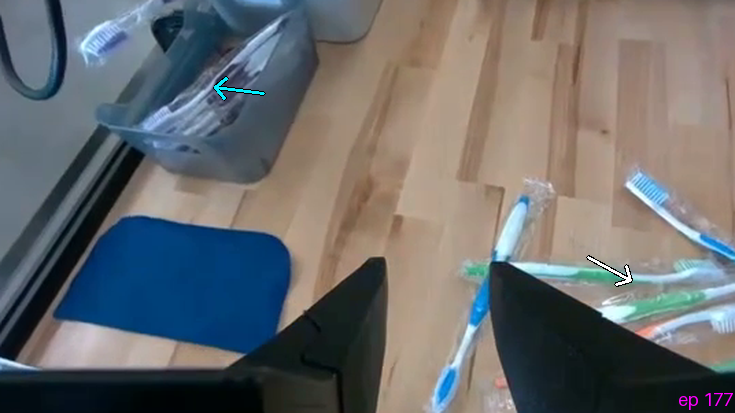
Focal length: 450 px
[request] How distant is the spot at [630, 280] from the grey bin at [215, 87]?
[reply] Around 39.7 centimetres.
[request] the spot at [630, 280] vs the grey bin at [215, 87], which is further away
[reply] The grey bin at [215, 87].
